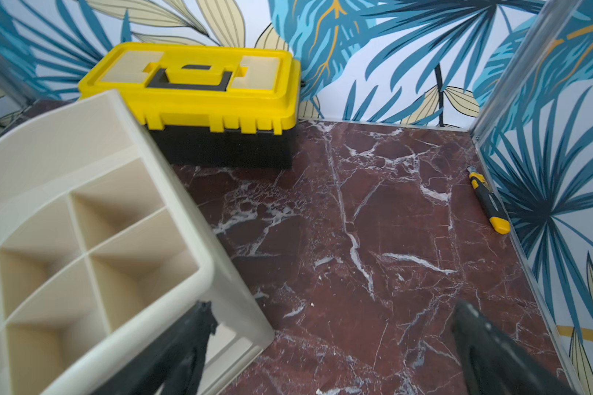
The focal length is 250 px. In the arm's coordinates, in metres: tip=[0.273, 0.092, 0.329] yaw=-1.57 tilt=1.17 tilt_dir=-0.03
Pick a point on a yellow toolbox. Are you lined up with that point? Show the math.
Yellow toolbox: at (213, 99)
Going straight down, the gripper lands at: (315, 376)
Error right in the image: about -0.185 m
Error up in the image: about 0.318 m
Image right, in the arm's axes = (cos(yaw), sin(yaw)) = (cos(-1.57), sin(-1.57)) = (0.001, -1.000)
Image up, in the arm's axes = (-sin(yaw), cos(yaw)) = (1.000, 0.001)
Move = error right * image right + error up * image up = -0.185 * (0.001, -1.000) + 0.318 * (1.000, 0.001) = (0.318, 0.185) m
Goal = tip + move = (0.273, 0.092) + (0.318, 0.185) = (0.591, 0.277) m
Distance to move = sqrt(0.318^2 + 0.185^2) = 0.368 m
Lined up (within 0.02 m)? 0.368 >= 0.02, so no
